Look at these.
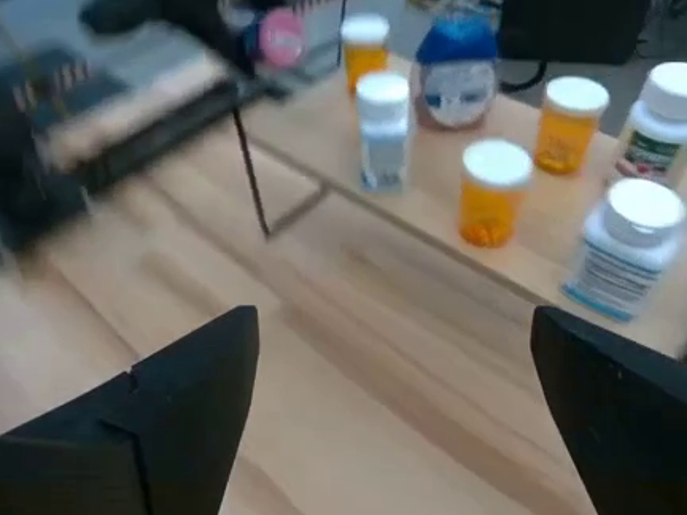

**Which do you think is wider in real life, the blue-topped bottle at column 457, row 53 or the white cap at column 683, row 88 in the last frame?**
The blue-topped bottle

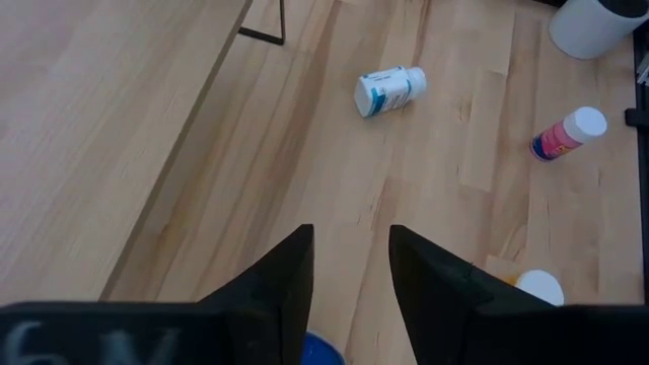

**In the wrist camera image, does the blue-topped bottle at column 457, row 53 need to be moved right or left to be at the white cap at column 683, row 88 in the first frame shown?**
Right

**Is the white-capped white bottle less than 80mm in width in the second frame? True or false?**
True

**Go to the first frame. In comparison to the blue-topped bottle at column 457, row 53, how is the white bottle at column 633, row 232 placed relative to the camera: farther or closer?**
Closer

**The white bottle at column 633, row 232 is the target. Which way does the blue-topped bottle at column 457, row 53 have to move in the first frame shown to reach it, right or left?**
Right

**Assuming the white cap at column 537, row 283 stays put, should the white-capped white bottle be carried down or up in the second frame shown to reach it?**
Down

